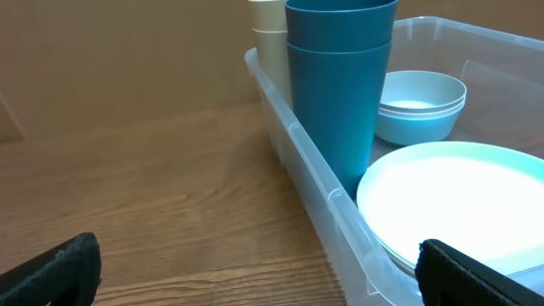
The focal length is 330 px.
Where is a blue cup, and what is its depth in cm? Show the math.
Position in the image: (341, 19)
Opposite edges: (287, 20), (394, 20)
Span in the image = 394 − 287 = 107 px
True span ≈ 8.0 cm
Depth = focal length × true span / span in the image = 330 × 8.0 / 107 = 24.7 cm
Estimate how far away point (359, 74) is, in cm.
25.3
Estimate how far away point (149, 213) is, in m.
0.380
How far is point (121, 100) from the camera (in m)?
0.599
